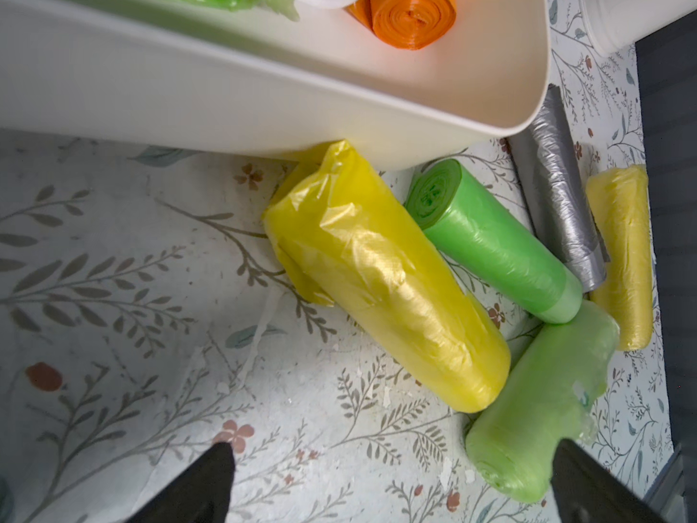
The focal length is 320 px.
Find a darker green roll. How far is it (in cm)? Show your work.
Location: (469, 225)
Opposite edges: (470, 271), (518, 222)
Size in the image = √((518 - 470)² + (271 - 222)²) = 69 px
Physical size ≈ 3.9 cm
Distance = focal length × physical size / size in the image = 320 × 3.9 / 69 = 18.1 cm
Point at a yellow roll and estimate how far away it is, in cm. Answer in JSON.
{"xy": [616, 189], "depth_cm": 29.4}
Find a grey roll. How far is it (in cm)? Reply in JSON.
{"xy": [542, 144], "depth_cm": 22.5}
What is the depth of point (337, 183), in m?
0.109
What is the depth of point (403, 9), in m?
0.161
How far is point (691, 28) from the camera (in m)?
0.431
